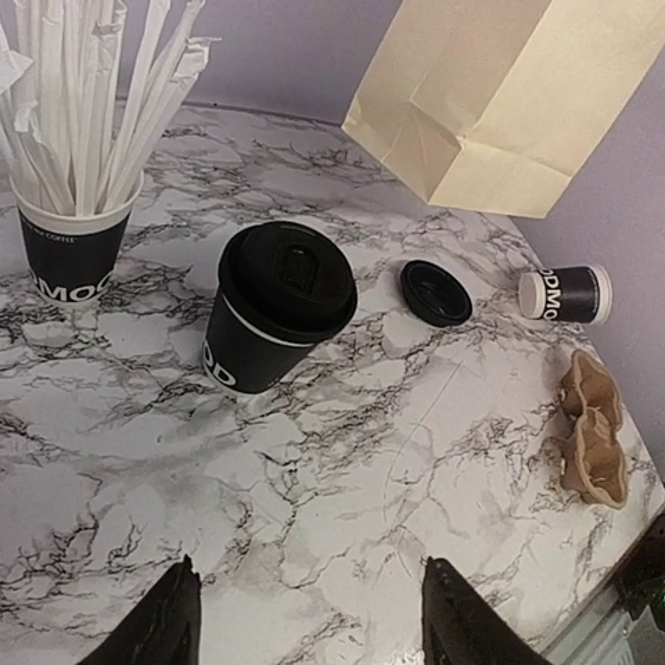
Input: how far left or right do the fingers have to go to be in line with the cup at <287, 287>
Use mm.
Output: It comes to 12 mm to the left.
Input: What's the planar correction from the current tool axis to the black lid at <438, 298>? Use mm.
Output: Shift 143 mm to the right and 77 mm down.
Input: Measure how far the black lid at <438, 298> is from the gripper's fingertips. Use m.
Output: Close to 0.443 m.
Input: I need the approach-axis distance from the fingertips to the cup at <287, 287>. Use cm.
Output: 18.6 cm along the approach axis.
